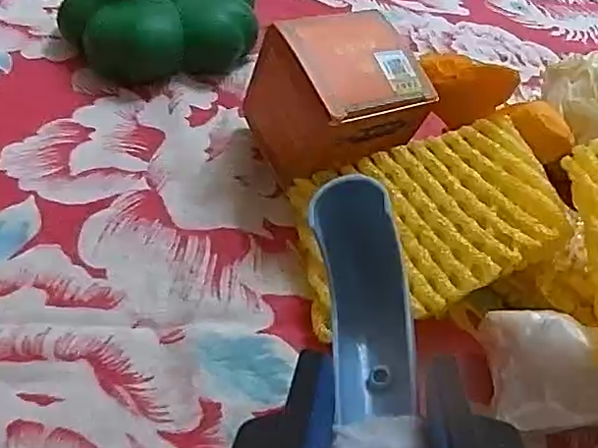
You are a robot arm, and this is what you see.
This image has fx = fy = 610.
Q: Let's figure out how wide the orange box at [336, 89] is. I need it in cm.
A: about 6.3 cm
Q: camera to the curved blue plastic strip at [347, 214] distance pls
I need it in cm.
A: about 12.8 cm
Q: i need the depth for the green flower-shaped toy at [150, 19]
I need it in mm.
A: about 227 mm
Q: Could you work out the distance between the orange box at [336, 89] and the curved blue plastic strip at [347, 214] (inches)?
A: about 2.5 in
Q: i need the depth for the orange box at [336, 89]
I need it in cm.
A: about 17.9 cm
